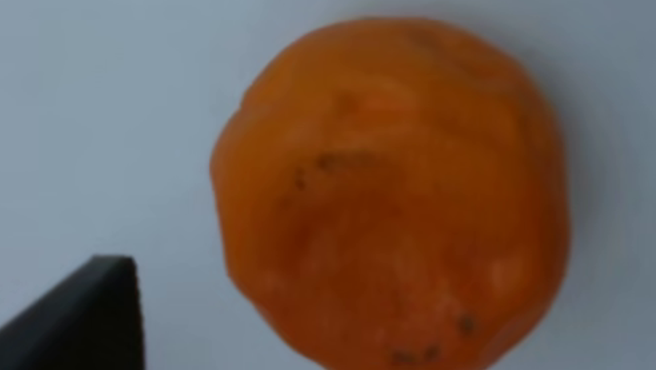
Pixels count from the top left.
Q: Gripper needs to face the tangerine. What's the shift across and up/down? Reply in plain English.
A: The move is 0.2 cm left and 0.1 cm up.
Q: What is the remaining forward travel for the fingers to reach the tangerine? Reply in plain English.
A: That'd be 2.6 cm.
